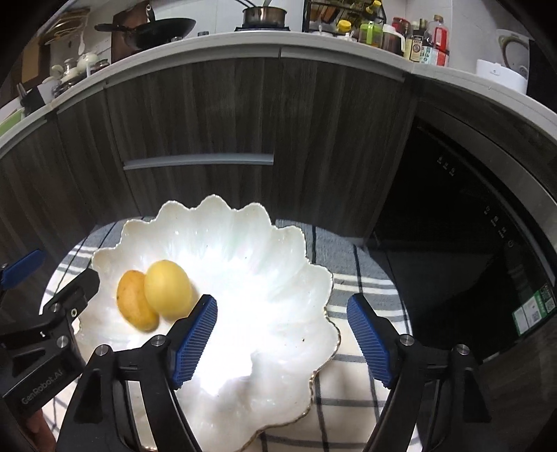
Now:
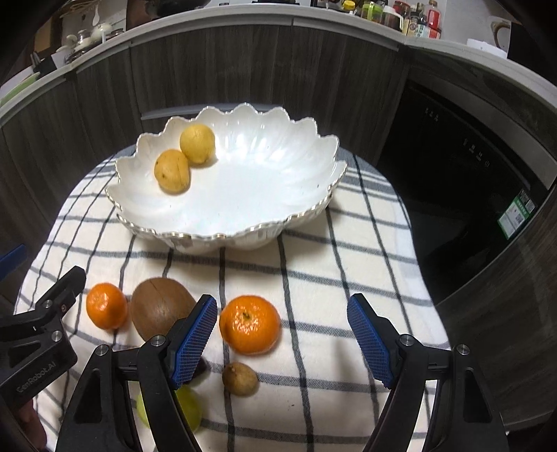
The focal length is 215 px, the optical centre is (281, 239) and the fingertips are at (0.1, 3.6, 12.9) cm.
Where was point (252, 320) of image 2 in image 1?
out of view
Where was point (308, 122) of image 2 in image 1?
[296, 230]
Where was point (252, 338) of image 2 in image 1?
out of view
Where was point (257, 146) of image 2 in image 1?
[232, 257]
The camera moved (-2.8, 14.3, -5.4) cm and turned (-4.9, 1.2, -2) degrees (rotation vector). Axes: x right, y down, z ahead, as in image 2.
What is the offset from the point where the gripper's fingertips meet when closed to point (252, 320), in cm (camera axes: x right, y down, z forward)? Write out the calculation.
Match in image 1: out of view, so can't triangulate
Depth: about 14.2 cm
Right of the camera: about -2.0 cm
Down from the camera: about 5.7 cm
Offset = (right, down, depth) - fingertips = (-2.0, 5.7, 14.2) - (0.1, 3.6, 12.9) = (-2.1, 2.1, 1.3) cm
If I closed now, would that point be between the fingertips? no
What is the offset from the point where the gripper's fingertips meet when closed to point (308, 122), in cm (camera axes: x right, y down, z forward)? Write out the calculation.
Match in image 1: (296, 230)
Lens distortion: too large to triangulate
Depth: about 28.3 cm
Right of the camera: about 3.9 cm
Down from the camera: about -17.2 cm
Offset = (right, down, depth) - fingertips = (3.9, -17.2, 28.3) - (0.1, 3.6, 12.9) = (3.8, -20.8, 15.4) cm
If I closed now, would that point be between the fingertips? no
